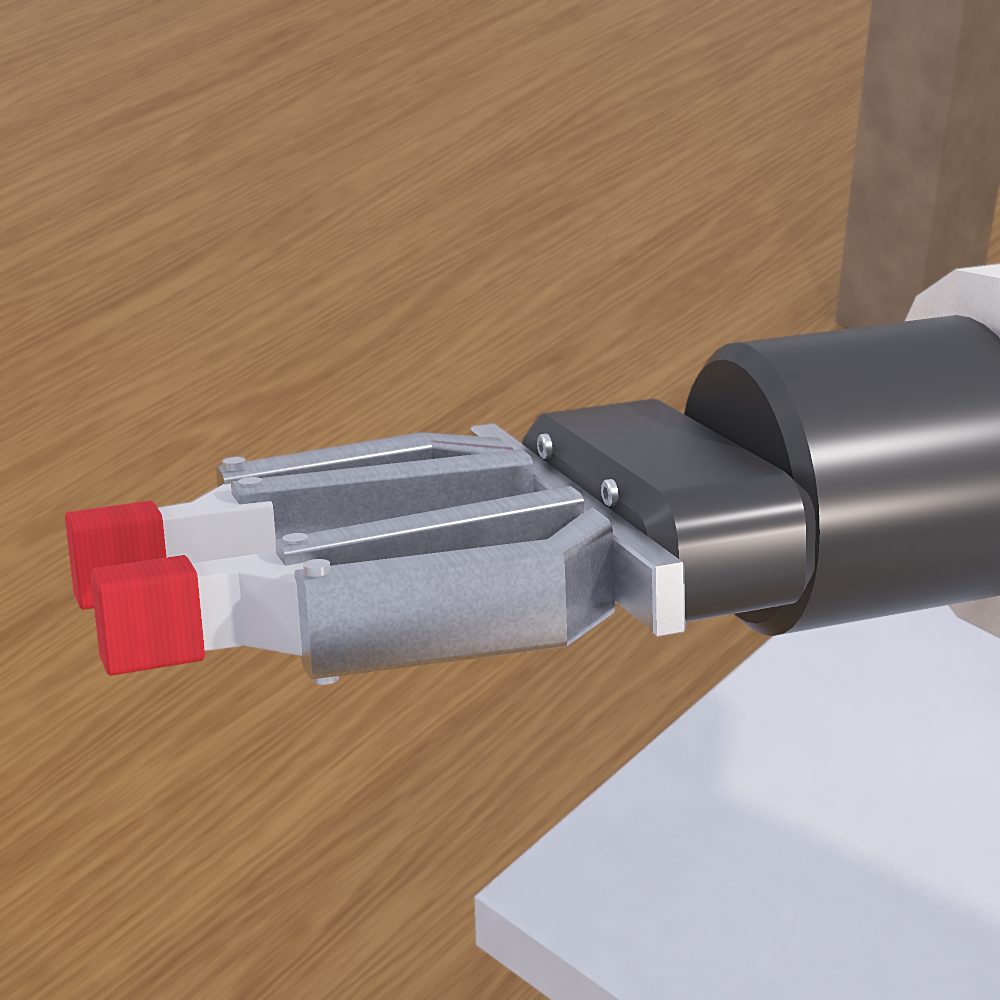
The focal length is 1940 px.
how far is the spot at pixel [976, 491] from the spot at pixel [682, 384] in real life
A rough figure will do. approx. 5 feet
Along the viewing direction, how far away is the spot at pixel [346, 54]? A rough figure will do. approx. 8 feet
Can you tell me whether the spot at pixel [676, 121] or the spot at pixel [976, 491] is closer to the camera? the spot at pixel [976, 491]
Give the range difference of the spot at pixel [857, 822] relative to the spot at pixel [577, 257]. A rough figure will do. approx. -5 feet
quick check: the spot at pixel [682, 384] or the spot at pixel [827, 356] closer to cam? the spot at pixel [827, 356]
